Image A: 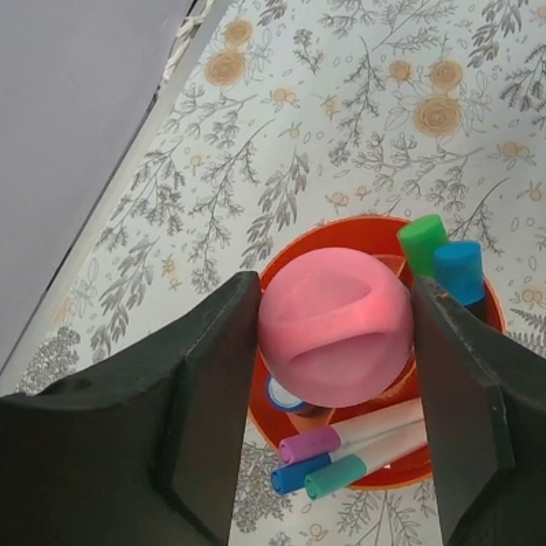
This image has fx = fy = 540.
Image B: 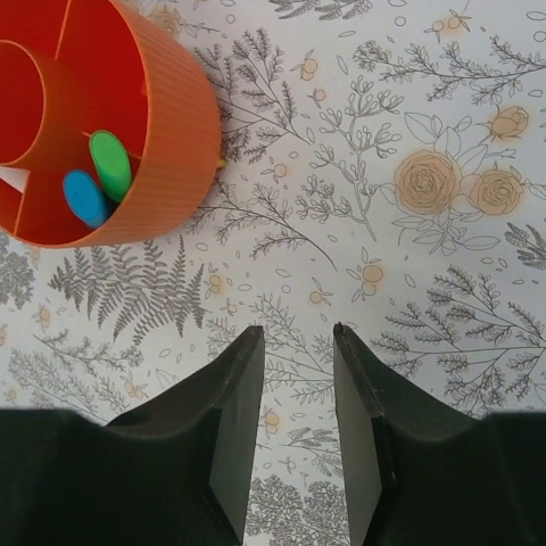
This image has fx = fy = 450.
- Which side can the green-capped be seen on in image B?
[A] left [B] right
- [A] left
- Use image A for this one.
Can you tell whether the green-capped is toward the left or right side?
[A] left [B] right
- [B] right
